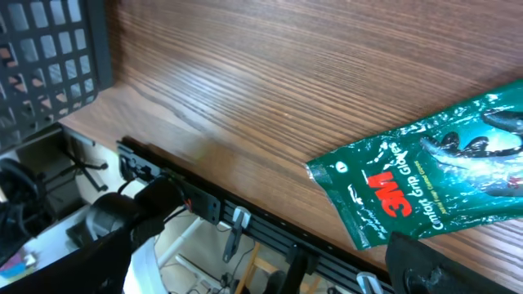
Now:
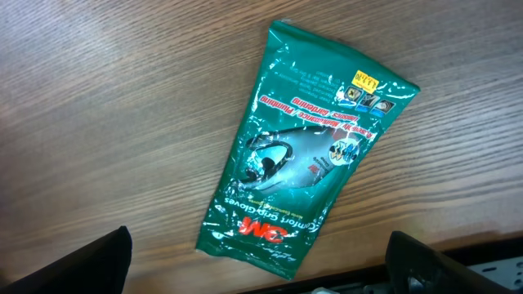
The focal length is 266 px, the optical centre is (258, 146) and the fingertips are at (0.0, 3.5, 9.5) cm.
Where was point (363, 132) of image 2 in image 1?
out of view
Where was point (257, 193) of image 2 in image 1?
[427, 161]
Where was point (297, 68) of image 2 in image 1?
out of view
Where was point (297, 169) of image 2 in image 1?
[496, 170]
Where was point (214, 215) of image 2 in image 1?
[357, 148]
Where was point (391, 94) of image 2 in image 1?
out of view
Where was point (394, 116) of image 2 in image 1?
out of view
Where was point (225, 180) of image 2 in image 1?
[409, 127]
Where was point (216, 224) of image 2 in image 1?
[349, 157]
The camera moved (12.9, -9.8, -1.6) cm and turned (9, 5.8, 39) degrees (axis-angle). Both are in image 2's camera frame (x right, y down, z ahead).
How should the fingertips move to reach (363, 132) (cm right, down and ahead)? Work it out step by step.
Same point in image 1: out of view, so can't triangulate
Depth ≈ 25.6 cm
Right of the camera = (x − centre x) × depth / focal length = (363 − 258) × 25.6 / 266 = 10.1 cm
Down from the camera = (y − centre y) × depth / focal length = (132 − 146) × 25.6 / 266 = -1.3 cm
From the fingertips = (right, down, depth) − fingertips = (10.1, -1.3, 25.6) − (0.0, 3.5, 9.5) = (10.1, -4.8, 16.1) cm
Would the fingertips close on that exact spot? no
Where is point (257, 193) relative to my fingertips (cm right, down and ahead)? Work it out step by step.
Same point in image 1: (427, 161)
Lens distortion: small
Without the rotation = (427, 161) rotated by (-9, -5.8, -39) degrees = (379, 103)
Disparity in x = 379 − 257 = 122 px
Pixels from centre = 379 − 258 = 121 px
Depth = (focal length × move right − pixels from centre × move ahead) / disparity = (266 × 12.9 − 121 × (-1.6)) / 122 = (3431.4 − (-193.6)) / 122 = 3625 / 122 = 29.7 cm
Right of the camera = (x − centre x) × depth / focal length = (257 − 258) × 29.7 / 266 = -0.1 cm
Down from the camera = (y − centre y) × depth / focal length = (193 − 146) × 29.7 / 266 = 5.2 cm
From the fingertips = (right, down, depth) − fingertips = (-0.1, 5.2, 29.7) − (0.0, 3.5, 9.5) = (-0.1, 1.7, 20.2) cm
Would the fingertips close on that exact spot? no
